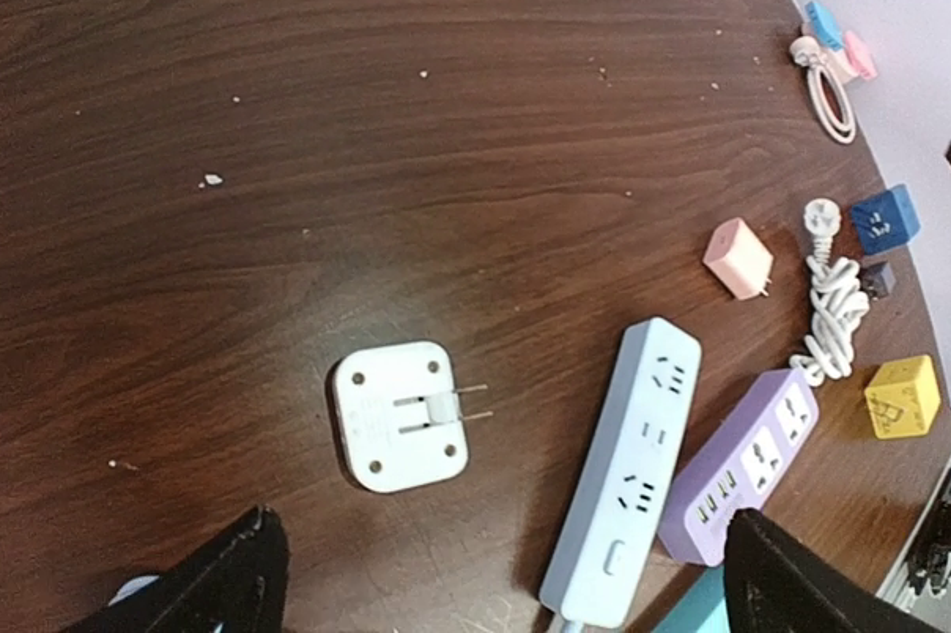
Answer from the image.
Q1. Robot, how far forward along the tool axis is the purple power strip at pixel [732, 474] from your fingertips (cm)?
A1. 14.9 cm forward.

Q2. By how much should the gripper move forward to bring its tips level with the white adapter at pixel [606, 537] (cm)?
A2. It's 10.3 cm.

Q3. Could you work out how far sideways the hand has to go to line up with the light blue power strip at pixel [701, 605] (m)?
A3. Around 0.123 m to the right.

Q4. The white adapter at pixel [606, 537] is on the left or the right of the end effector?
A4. Pretty sure it's right.

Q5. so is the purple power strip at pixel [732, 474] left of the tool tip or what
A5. nope

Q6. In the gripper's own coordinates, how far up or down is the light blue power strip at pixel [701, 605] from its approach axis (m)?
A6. It's 0.212 m down.

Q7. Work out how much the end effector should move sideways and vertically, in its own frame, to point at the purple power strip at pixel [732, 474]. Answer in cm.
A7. Go 14.0 cm to the right and 14.5 cm down.

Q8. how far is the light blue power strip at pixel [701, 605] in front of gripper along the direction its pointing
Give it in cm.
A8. Around 9.7 cm forward.

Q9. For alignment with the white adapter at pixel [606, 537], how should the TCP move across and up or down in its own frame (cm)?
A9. The in-plane displacement from the gripper axis to the white adapter at pixel [606, 537] amounts to 5.2 cm to the right and 13.7 cm down.

